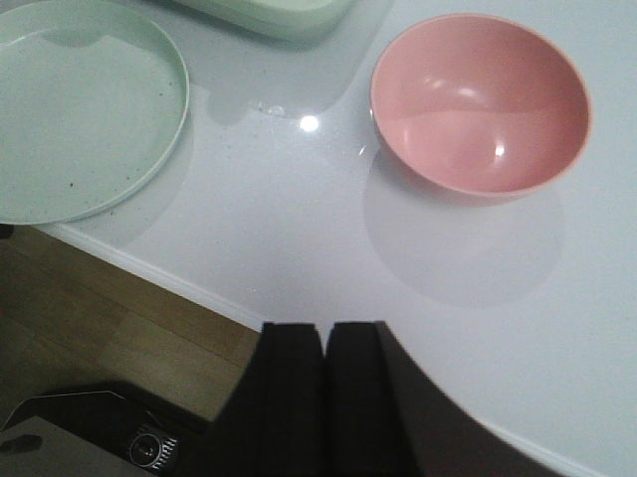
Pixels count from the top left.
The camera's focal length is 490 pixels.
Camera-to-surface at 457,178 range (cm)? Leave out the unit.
33.6

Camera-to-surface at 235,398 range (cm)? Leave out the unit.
8.3

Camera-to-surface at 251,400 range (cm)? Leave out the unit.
8.2

